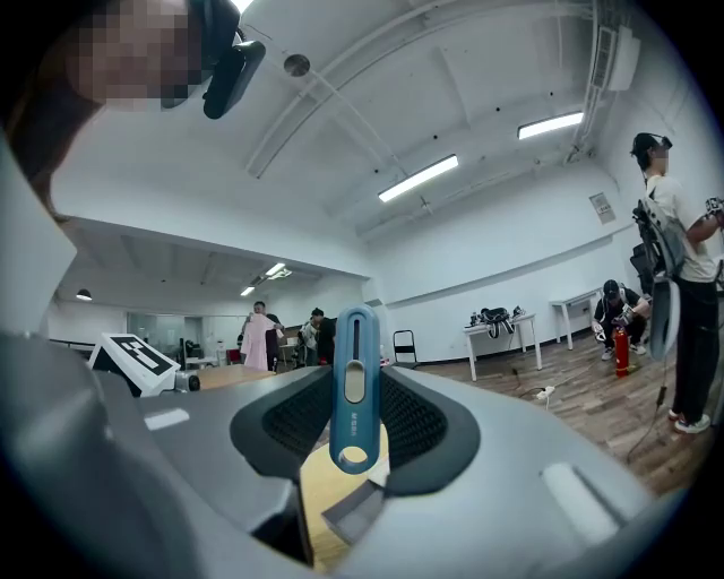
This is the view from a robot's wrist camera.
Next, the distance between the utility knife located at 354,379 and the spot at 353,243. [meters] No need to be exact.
roughly 3.3 meters

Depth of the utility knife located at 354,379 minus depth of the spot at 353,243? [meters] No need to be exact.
roughly -3.2 meters

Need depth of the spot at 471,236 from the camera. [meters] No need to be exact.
roughly 2.6 meters

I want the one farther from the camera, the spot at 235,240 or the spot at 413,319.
the spot at 413,319

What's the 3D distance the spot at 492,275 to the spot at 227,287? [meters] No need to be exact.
roughly 7.1 meters

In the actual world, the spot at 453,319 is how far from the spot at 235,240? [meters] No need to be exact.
roughly 3.4 meters

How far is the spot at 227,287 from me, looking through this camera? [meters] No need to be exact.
roughly 4.9 meters

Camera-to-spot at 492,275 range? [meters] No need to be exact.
roughly 2.4 meters

